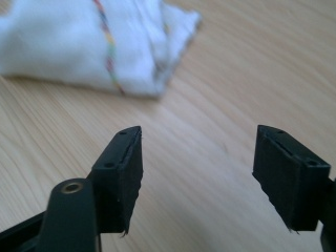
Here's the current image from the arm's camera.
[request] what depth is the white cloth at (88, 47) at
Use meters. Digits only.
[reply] 0.184
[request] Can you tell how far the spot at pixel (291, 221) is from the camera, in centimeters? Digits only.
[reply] 7.2
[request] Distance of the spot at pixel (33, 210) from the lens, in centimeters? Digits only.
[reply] 14.3
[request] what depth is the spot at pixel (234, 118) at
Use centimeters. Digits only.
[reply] 18.4
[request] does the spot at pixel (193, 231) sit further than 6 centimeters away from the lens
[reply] Yep
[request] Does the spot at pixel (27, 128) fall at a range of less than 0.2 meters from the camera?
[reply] Yep
